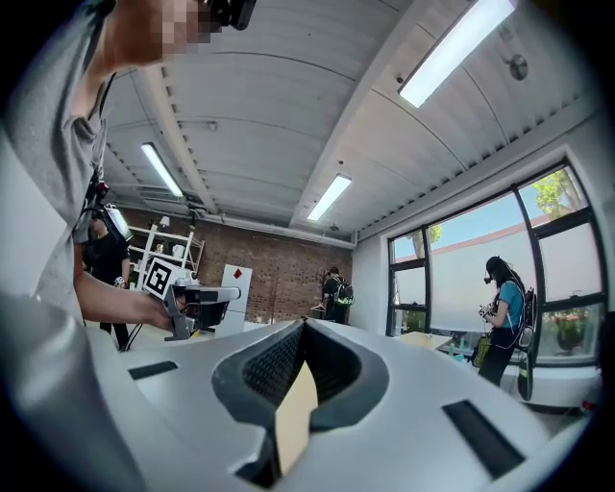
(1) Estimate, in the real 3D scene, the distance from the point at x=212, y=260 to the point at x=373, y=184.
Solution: approximately 355 cm
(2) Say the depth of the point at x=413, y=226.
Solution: approximately 241 cm
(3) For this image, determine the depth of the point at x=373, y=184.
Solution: approximately 202 cm
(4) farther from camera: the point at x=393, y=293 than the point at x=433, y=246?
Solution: yep
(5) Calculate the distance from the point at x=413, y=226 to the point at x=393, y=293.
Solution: approximately 144 cm
